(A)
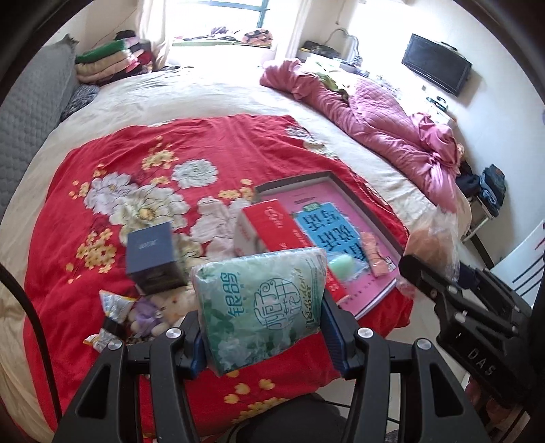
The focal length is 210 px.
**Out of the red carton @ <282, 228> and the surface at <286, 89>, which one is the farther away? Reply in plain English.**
Between the red carton @ <282, 228> and the surface at <286, 89>, the one lying at greater depth is the surface at <286, 89>.

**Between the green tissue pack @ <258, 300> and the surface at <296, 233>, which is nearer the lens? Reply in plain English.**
Comparing the surface at <296, 233> with the green tissue pack @ <258, 300>, the nearer to the camera is the green tissue pack @ <258, 300>.

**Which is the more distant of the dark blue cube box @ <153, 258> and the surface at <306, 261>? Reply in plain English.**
Given the dark blue cube box @ <153, 258> and the surface at <306, 261>, the farther one from the lens is the dark blue cube box @ <153, 258>.

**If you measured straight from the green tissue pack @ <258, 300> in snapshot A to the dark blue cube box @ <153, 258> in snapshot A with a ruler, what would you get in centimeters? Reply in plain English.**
Straight-line distance, the green tissue pack @ <258, 300> in snapshot A to the dark blue cube box @ <153, 258> in snapshot A: 22.0 cm.

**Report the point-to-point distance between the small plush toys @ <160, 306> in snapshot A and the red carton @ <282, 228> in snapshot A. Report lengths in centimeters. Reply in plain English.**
The red carton @ <282, 228> in snapshot A lies at a distance from the small plush toys @ <160, 306> in snapshot A of about 20.4 cm.

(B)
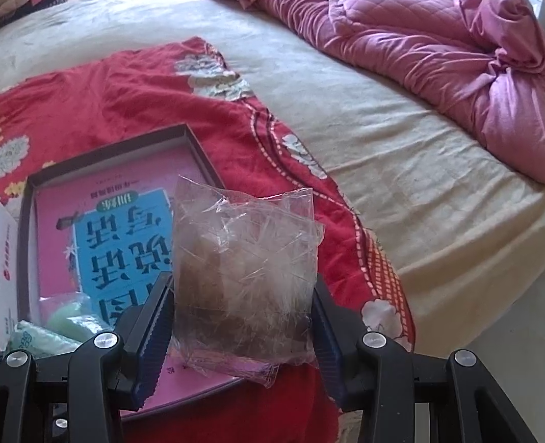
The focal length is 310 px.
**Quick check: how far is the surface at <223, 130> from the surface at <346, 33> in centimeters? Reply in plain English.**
The real-world distance between the surface at <223, 130> and the surface at <346, 33> is approximately 38.8 cm.

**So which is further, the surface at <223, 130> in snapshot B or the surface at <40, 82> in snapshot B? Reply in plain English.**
Comparing the surface at <40, 82> in snapshot B and the surface at <223, 130> in snapshot B, the more distant object is the surface at <40, 82> in snapshot B.

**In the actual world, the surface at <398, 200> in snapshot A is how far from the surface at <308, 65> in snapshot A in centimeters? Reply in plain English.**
Between the surface at <398, 200> in snapshot A and the surface at <308, 65> in snapshot A, the distance is 98.5 cm.

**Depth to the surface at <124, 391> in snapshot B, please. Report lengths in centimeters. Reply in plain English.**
The estimated depth of the surface at <124, 391> in snapshot B from the camera is 6.2 cm.

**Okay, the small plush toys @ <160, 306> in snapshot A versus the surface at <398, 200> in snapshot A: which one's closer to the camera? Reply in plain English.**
Comparing the small plush toys @ <160, 306> in snapshot A with the surface at <398, 200> in snapshot A, the nearer to the camera is the small plush toys @ <160, 306> in snapshot A.

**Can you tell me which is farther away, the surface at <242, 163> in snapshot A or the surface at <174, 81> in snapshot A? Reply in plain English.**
Given the surface at <242, 163> in snapshot A and the surface at <174, 81> in snapshot A, the farther one from the lens is the surface at <174, 81> in snapshot A.

